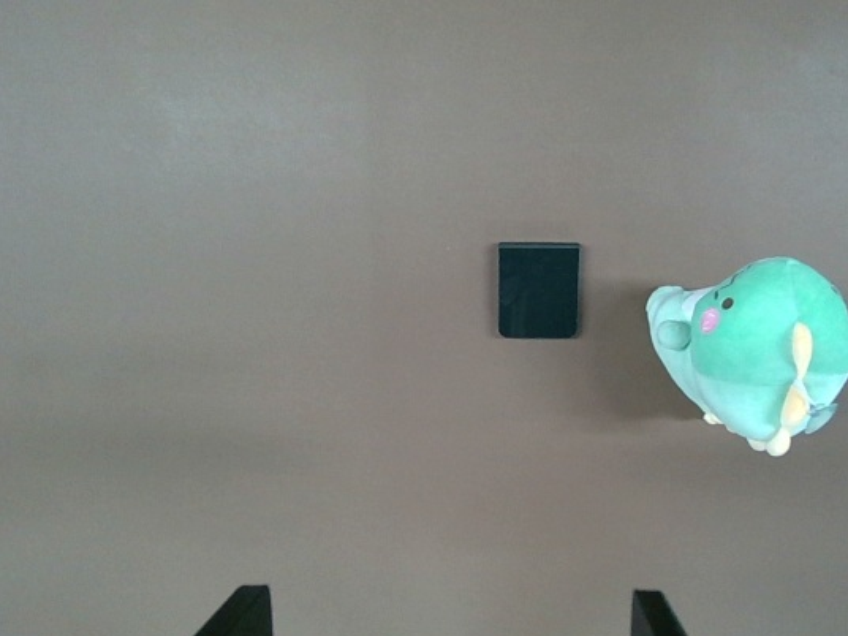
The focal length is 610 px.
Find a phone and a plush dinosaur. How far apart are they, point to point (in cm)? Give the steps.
Phone: at (538, 290), depth ≈ 55.9 cm
Plush dinosaur: at (761, 350), depth ≈ 38.9 cm
Gap in the image plane ≈ 14.6 cm
Depth gap = 55.9 - 38.9 = 17.0 cm
Total distance = sqrt(gap in the image plane^2 + depth gap^2) = sqrt(14.6^2 + 17.0^2) = 22.4 cm
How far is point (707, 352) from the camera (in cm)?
41.9
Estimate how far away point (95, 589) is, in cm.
66.2
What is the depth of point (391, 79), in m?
0.52
